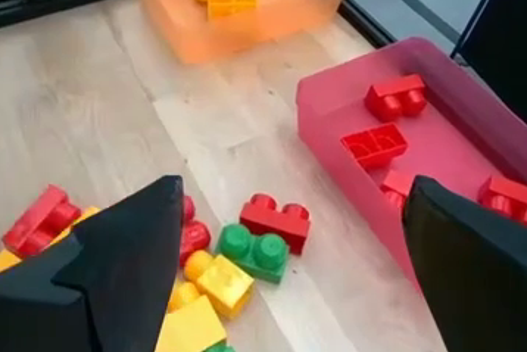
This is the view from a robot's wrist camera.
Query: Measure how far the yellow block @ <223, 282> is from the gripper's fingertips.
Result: 12.2 in.
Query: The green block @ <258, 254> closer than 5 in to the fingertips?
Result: No.
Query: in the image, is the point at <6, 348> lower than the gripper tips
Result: Yes.
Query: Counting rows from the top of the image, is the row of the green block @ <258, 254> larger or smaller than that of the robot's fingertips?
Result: Larger.
